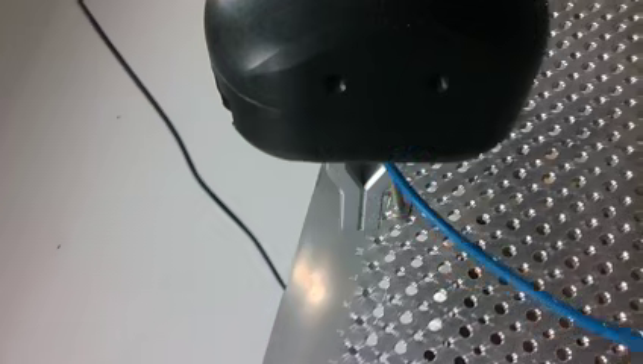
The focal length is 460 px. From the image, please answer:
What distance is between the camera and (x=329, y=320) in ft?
1.092

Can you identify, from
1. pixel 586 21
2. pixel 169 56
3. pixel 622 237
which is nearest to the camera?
pixel 622 237

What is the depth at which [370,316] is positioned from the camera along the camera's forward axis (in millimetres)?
328

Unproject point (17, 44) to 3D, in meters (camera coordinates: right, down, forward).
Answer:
(-0.371, -0.182, 0.552)

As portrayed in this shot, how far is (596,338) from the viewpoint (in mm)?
292

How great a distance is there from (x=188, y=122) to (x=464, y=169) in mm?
262

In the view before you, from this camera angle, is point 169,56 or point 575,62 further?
point 169,56

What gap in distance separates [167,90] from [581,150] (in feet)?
1.241

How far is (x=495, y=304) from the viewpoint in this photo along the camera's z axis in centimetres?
31.3

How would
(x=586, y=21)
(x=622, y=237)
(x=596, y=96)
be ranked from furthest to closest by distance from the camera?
(x=586, y=21) → (x=596, y=96) → (x=622, y=237)

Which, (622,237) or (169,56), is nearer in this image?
(622,237)

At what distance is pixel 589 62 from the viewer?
0.366 m

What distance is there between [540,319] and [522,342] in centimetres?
1.9

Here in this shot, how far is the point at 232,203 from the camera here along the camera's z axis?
402 mm

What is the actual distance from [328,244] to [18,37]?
48.3 centimetres

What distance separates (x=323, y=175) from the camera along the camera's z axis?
0.381 m

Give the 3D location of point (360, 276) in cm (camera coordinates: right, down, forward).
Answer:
(2.5, 5.9, 34.0)

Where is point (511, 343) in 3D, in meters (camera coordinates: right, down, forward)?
(0.121, 0.096, 0.301)

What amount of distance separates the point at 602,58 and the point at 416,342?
0.266 meters

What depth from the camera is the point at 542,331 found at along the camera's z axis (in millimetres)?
300

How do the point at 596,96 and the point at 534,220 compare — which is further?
the point at 596,96

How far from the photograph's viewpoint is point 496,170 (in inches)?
13.74
